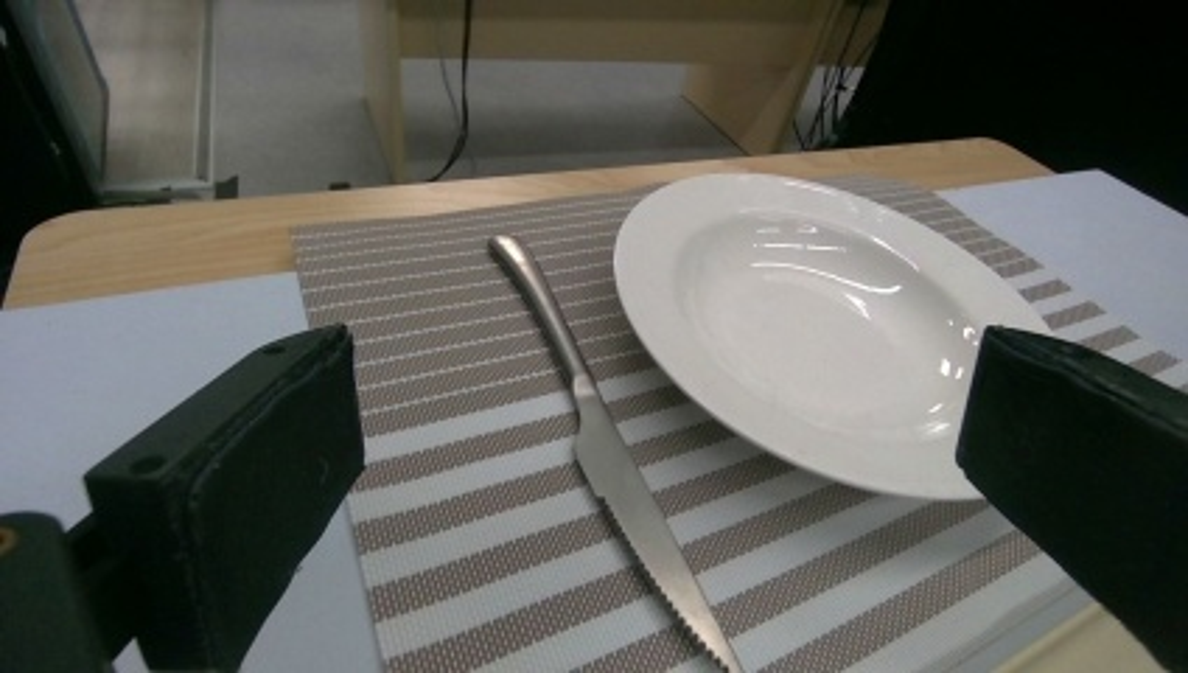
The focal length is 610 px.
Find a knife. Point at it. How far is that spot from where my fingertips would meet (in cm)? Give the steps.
Where the fingertips would meet: at (648, 347), depth ≈ 11.2 cm
Knife: at (598, 444), depth ≈ 23.9 cm
Forward = object depth − fingertip depth = 23.9 − 11.2 = 12.7 cm
Right of the fingertips ≈ -0.8 cm
Down from the fingertips ≈ 4.0 cm
Straight-line distance = √(forward² + right² + down²) = √(12.7² + (-0.8)² + 4.0²) = 13.3 cm
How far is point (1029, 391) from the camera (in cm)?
7.9
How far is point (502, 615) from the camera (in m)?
0.190
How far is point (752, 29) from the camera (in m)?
1.642
